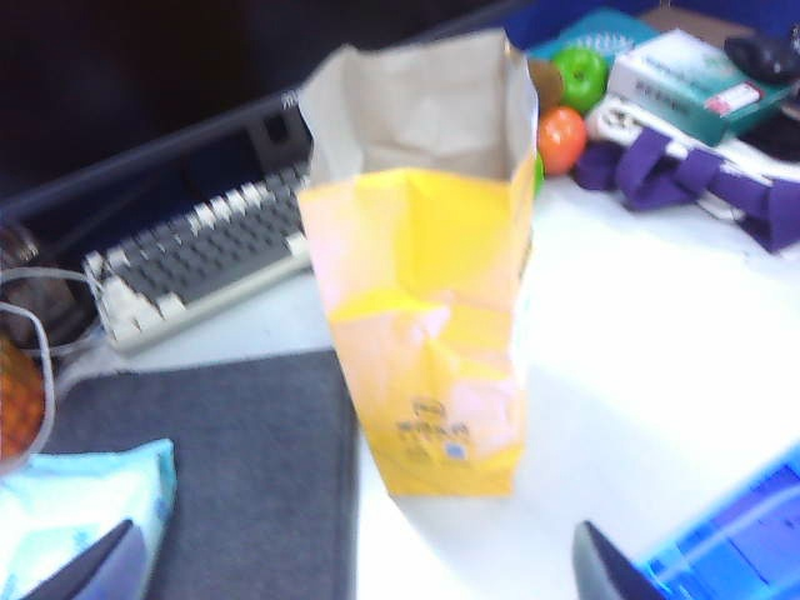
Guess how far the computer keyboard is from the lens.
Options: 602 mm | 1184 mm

602 mm

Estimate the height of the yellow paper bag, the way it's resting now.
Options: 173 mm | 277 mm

277 mm

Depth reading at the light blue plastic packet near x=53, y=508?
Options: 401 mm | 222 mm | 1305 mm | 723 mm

401 mm

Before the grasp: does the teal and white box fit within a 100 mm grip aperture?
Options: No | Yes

No

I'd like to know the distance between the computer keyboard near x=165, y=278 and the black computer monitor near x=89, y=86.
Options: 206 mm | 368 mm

206 mm

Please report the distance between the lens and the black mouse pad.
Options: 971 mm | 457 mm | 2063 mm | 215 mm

457 mm

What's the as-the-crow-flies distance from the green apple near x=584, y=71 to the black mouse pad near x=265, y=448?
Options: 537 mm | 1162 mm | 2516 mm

537 mm

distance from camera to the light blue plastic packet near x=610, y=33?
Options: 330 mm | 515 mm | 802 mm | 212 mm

802 mm

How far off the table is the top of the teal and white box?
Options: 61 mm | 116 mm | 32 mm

116 mm

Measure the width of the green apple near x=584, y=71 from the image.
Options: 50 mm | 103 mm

50 mm

